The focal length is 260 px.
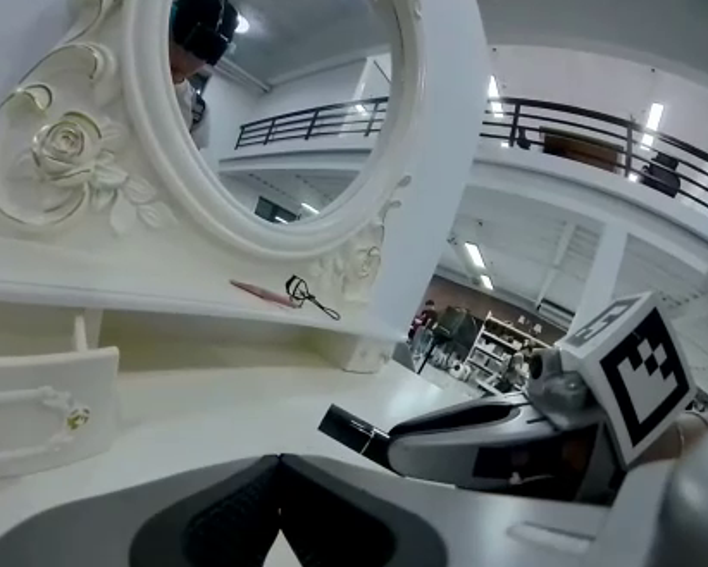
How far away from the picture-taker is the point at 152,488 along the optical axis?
4.8 centimetres

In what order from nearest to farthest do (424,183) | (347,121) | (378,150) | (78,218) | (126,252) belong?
(78,218) < (126,252) < (378,150) < (424,183) < (347,121)

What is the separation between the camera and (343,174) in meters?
3.979

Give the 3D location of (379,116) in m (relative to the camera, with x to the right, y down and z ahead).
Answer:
(0.492, -2.553, 3.862)

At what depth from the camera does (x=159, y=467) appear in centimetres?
10.7

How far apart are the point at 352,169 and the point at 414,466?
4.075 meters

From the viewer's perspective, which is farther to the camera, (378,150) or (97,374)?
(378,150)

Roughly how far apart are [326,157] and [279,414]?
4.444 m

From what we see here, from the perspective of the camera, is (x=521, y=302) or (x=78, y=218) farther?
(x=521, y=302)

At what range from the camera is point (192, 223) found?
0.873 ft

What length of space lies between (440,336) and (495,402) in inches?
159.27

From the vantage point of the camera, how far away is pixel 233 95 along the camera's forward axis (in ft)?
14.586

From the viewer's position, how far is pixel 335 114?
4.193m

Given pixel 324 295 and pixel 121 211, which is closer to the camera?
pixel 121 211

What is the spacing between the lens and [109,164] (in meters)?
0.178

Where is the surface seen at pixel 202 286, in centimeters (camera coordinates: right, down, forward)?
(-16.1, -0.1, 24.8)

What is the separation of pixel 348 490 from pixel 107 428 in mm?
146

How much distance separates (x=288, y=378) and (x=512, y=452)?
0.895 feet

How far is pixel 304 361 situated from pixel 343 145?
13.984 ft

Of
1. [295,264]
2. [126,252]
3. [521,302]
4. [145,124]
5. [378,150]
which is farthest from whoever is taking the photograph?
[521,302]

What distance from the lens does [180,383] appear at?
197mm

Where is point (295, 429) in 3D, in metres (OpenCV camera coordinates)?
(-0.052, 0.144, 0.224)

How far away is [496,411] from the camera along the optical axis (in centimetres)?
17.2
